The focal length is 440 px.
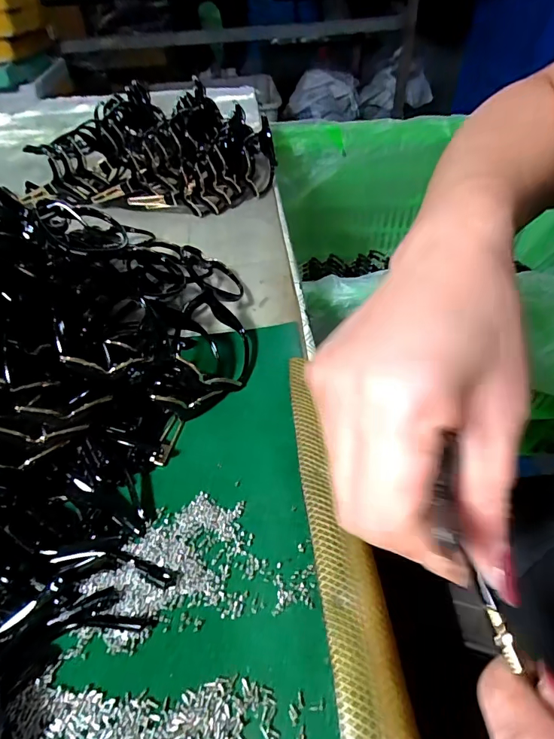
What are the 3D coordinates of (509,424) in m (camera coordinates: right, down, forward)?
(0.080, 0.019, 0.151)

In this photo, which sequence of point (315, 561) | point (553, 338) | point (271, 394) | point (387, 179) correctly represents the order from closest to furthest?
point (315, 561), point (271, 394), point (553, 338), point (387, 179)

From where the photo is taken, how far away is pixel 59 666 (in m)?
0.198

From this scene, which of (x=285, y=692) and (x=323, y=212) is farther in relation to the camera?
(x=323, y=212)

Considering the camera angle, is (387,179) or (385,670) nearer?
(385,670)

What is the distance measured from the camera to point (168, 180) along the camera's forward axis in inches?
17.34

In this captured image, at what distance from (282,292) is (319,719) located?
0.921 ft

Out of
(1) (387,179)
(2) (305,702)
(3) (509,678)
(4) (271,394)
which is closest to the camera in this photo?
(3) (509,678)

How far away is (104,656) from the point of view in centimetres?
20.0

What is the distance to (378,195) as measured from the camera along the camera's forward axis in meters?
0.870

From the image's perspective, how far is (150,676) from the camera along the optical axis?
0.194 metres

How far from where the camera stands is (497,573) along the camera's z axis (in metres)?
0.145

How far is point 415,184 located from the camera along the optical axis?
2.792 feet

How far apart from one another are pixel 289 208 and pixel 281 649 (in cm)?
80.3

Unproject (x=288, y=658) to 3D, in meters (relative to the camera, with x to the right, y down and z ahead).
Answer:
(0.005, 0.130, 0.197)

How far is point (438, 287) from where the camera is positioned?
157 millimetres

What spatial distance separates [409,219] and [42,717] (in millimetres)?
955

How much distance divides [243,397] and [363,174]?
675 mm

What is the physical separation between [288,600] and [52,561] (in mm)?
122

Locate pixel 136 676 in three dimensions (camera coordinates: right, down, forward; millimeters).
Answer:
(-62, 136, 195)

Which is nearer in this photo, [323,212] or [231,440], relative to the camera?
[231,440]

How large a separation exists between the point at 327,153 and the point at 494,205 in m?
0.678

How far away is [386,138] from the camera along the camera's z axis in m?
0.783
